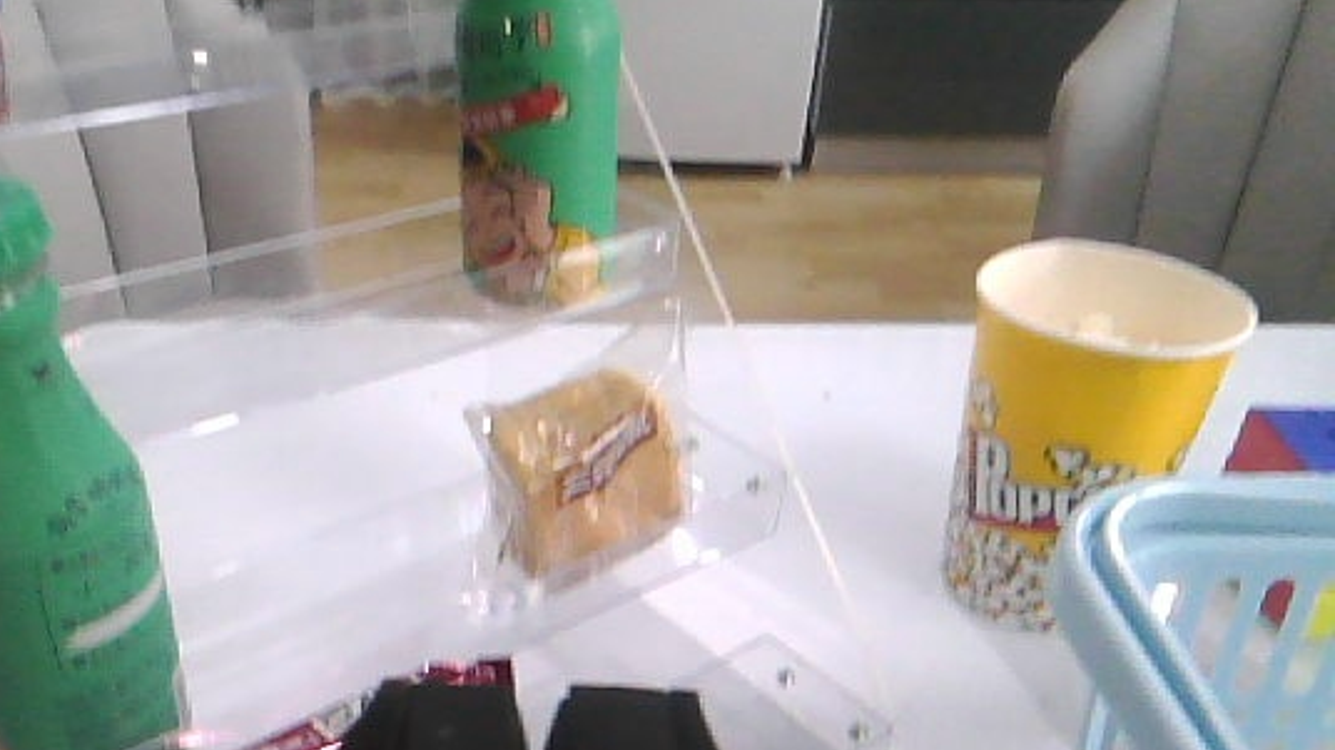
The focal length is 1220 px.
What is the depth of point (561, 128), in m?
0.472
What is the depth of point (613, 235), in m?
0.517
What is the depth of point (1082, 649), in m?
0.369
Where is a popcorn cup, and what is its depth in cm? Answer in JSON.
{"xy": [1112, 315], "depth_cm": 60.8}
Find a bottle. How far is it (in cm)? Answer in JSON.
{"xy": [31, 526], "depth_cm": 34.0}
